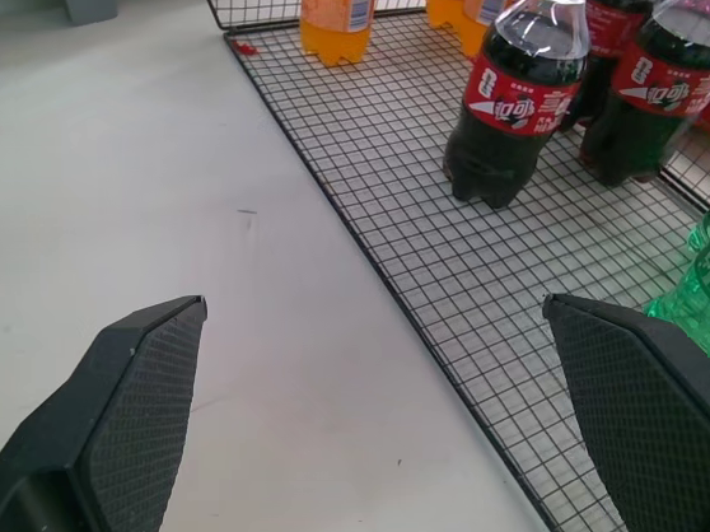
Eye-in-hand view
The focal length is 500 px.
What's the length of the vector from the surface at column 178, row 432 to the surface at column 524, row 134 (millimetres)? 274 mm
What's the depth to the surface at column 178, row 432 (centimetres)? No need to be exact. 8 cm
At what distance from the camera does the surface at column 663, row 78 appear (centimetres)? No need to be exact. 31 cm
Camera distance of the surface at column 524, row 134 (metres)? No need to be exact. 0.30 m
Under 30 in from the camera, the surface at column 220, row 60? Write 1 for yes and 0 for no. 1
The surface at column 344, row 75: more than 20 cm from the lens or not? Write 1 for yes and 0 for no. 1
